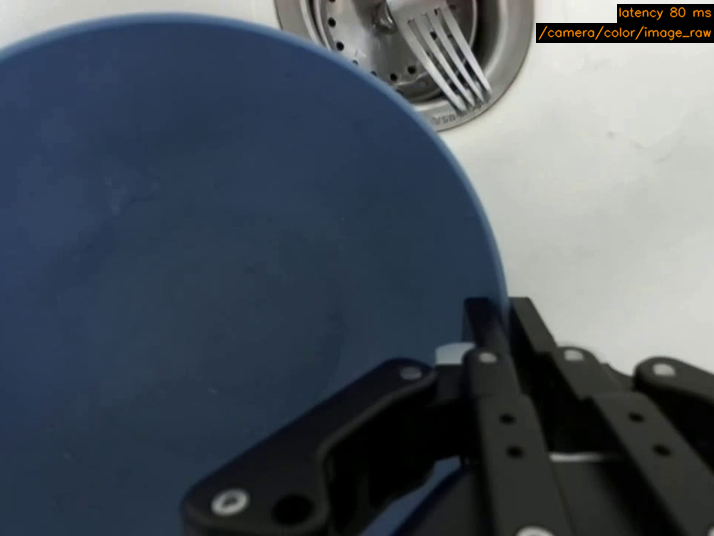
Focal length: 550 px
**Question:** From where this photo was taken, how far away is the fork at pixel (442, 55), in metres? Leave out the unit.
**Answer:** 0.237

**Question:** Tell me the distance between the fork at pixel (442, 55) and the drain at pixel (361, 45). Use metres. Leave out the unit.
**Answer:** 0.036

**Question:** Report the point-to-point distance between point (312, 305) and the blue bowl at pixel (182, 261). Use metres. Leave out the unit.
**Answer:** 0.050

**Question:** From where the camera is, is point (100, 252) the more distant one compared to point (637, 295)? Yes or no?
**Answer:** No.

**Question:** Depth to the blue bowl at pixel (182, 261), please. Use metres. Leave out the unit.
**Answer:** 0.206

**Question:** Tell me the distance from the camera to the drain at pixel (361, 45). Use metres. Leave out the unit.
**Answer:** 0.232

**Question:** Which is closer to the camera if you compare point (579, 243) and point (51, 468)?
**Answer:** point (51, 468)

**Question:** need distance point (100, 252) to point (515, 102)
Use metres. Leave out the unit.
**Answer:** 0.175

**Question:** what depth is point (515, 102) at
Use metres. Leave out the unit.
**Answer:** 0.235

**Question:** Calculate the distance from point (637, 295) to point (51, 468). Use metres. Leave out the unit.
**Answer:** 0.241

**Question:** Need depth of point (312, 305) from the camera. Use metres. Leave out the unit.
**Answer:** 0.216

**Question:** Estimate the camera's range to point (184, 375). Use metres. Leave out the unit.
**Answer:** 0.210

